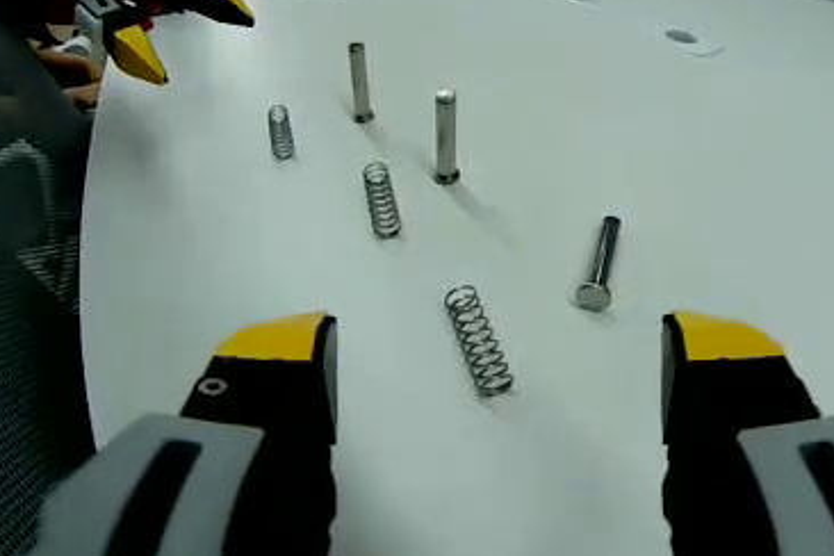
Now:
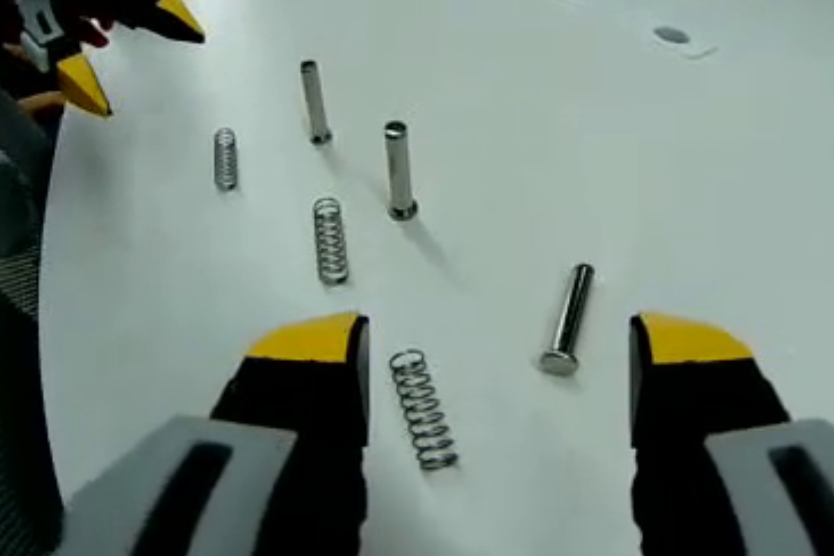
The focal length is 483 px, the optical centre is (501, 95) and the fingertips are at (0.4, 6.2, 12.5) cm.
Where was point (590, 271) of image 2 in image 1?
[617, 222]
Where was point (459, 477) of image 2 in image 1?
[509, 405]
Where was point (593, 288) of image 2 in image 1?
[619, 235]
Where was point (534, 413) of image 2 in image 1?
[571, 344]
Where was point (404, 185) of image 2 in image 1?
[450, 154]
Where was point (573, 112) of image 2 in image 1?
[594, 99]
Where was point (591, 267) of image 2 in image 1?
[617, 219]
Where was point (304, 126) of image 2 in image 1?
[345, 107]
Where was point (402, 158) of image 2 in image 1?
[449, 129]
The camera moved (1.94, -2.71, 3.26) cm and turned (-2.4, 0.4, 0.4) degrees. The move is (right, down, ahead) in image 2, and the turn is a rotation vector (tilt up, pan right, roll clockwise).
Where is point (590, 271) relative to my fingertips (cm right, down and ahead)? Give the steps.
Match in image 1: (617, 222)
Lens distortion: too large to triangulate
Depth by eye ≈ 22.3 cm
Right of the camera ≈ 4.4 cm
Down from the camera ≈ 8.6 cm
From the fingertips = (right, down, depth) − fingertips = (4.4, 8.6, 22.3) − (0.4, 6.2, 12.5) = (4.0, 2.4, 9.8) cm
Between the fingers? no
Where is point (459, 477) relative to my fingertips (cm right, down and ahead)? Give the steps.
Match in image 1: (509, 405)
Lens distortion: too large to triangulate
Depth by eye ≈ 13.8 cm
Right of the camera ≈ -1.6 cm
Down from the camera ≈ 14.3 cm
From the fingertips = (right, down, depth) − fingertips = (-1.6, 14.3, 13.8) − (0.4, 6.2, 12.5) = (-2.0, 8.1, 1.3) cm
Between the fingers? no
